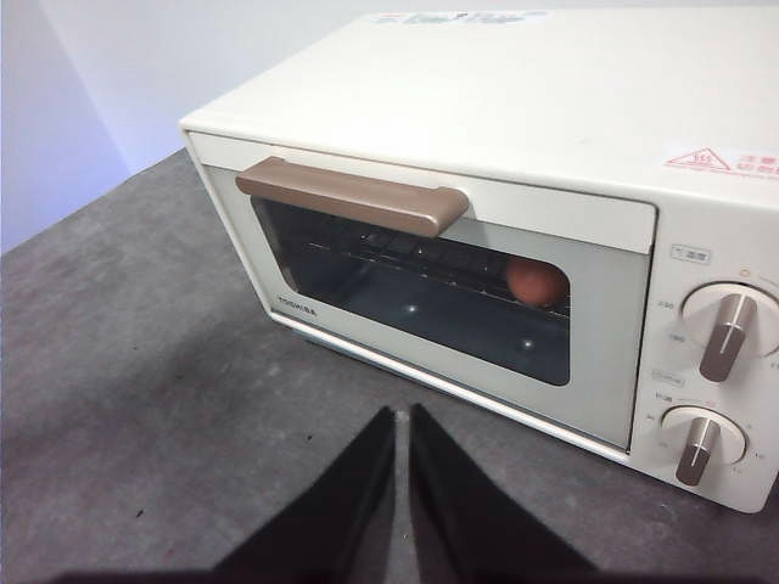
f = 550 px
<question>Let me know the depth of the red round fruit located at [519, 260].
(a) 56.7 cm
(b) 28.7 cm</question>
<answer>(b)</answer>
